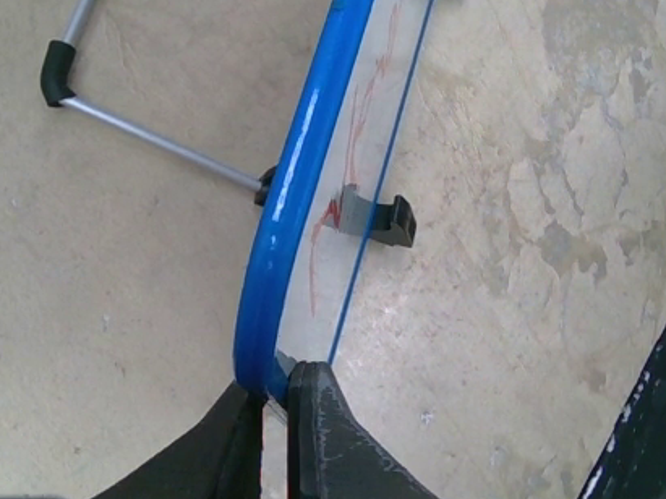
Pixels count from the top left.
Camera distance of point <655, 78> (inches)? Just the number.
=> 17.0
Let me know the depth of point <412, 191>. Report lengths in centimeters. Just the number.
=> 34.7
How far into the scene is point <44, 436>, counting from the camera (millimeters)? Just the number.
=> 260
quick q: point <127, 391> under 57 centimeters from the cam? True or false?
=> true
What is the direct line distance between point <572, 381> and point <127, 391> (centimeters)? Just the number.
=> 22.9
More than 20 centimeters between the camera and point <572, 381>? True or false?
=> true
